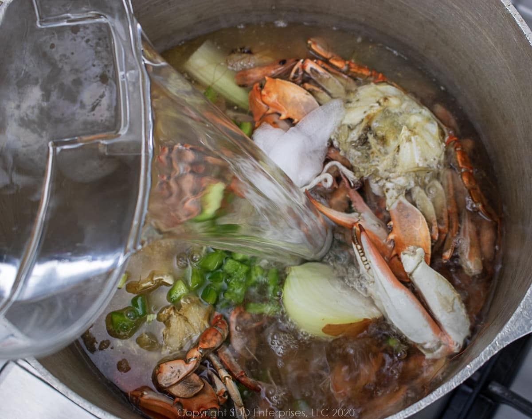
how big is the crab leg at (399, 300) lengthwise about 9.7 centimeters
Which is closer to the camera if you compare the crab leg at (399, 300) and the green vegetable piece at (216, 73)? the crab leg
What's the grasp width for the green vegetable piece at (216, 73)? about 2.3 centimeters
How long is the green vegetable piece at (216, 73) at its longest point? about 6.1 centimeters
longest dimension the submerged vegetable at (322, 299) about 6.7 centimeters
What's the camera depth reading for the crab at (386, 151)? about 49.5 centimeters
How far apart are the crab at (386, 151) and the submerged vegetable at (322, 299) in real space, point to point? about 11.7 centimeters
